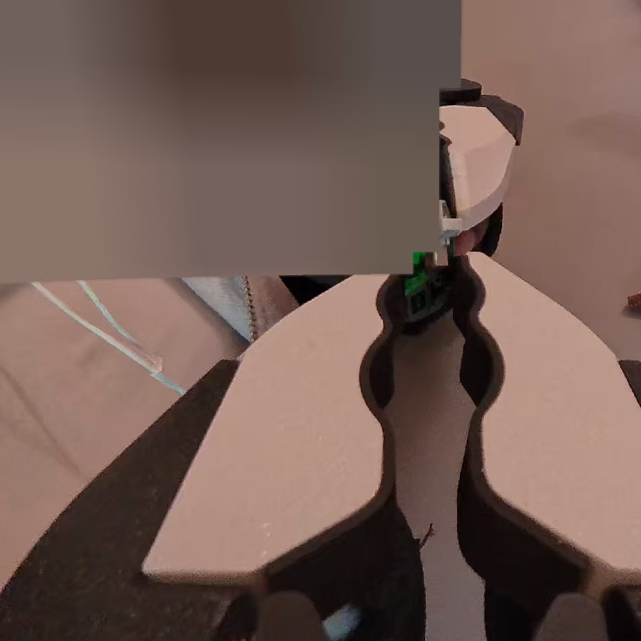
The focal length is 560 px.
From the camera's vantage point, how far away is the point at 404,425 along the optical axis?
264 mm

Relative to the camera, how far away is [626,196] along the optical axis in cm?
28.5

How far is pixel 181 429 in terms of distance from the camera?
0.09 meters

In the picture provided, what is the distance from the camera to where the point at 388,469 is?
0.247 ft

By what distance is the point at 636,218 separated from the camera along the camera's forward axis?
0.27m

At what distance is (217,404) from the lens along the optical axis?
91 mm
